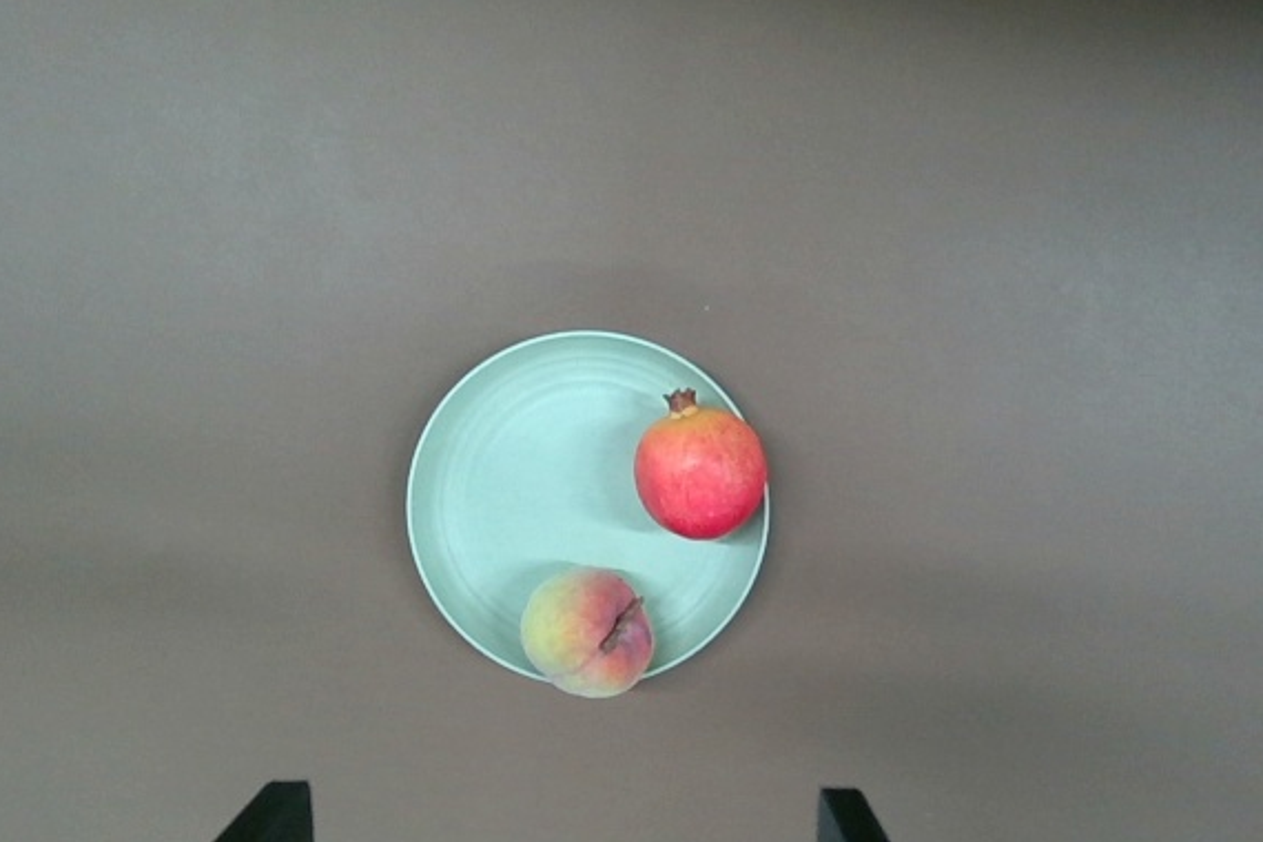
A straight line from the peach at 588,639 to the green plate at 524,457 would be 12.7cm long.
The real-world width of the peach at 588,639 is close to 8.1cm.
Seen from the camera, the red fruit lies at a depth of 47.5cm.
The estimated depth of the green plate from the camera is 54.9cm.
The true width of the red fruit is 7.7cm.
